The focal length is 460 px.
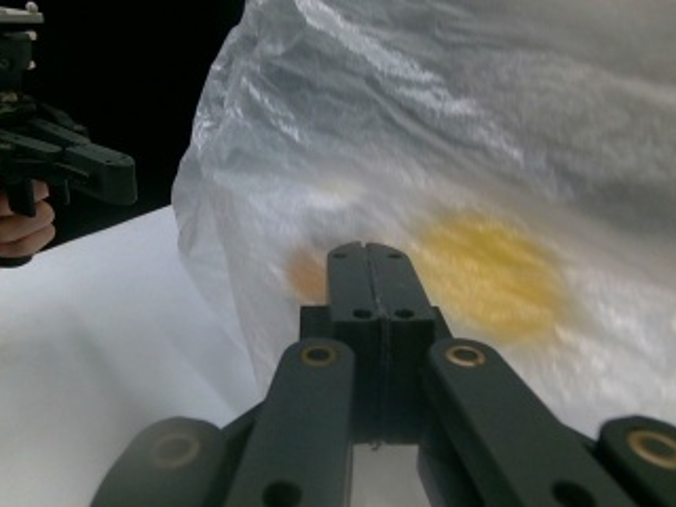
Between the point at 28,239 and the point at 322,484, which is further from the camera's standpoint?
the point at 28,239

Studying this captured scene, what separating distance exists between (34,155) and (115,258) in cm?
27.8

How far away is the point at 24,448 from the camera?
303 mm

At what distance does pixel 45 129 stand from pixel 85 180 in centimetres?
5.6

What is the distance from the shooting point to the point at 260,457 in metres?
0.051

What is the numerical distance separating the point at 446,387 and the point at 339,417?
1.7cm

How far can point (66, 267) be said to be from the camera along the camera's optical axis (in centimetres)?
49.6

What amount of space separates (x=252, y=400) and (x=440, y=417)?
0.275 m

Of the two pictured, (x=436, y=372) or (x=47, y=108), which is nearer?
(x=436, y=372)

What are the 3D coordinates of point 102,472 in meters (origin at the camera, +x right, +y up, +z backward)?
(-0.150, -0.139, -0.285)

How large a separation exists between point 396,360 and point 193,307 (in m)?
0.364

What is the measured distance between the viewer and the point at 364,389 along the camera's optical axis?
8.2 centimetres

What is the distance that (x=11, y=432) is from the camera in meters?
0.316

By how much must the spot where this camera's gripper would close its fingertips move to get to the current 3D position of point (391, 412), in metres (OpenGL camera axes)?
(0.005, -0.022, 0.031)

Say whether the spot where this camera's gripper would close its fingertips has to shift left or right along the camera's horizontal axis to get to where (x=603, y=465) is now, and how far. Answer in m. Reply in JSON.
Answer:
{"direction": "right", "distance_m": 0.027}

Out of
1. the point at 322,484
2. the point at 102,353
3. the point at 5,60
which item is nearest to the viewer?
the point at 322,484

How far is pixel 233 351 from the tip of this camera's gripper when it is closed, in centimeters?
27.4

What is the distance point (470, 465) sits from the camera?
5.8cm

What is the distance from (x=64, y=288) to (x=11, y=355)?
93 mm

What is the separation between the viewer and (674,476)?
0.052 m

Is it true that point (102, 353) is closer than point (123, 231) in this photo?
Yes

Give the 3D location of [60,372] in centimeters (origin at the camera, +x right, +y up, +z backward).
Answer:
(-22.4, -9.6, -36.0)

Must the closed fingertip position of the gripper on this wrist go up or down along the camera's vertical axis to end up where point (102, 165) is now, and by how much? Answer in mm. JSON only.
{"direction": "up", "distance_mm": 53}

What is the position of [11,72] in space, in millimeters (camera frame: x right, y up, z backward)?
(-195, 108, -266)

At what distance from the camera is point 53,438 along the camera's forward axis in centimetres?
30.9

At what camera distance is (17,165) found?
9.48 inches

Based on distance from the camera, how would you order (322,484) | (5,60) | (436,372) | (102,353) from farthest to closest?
1. (102,353)
2. (5,60)
3. (436,372)
4. (322,484)
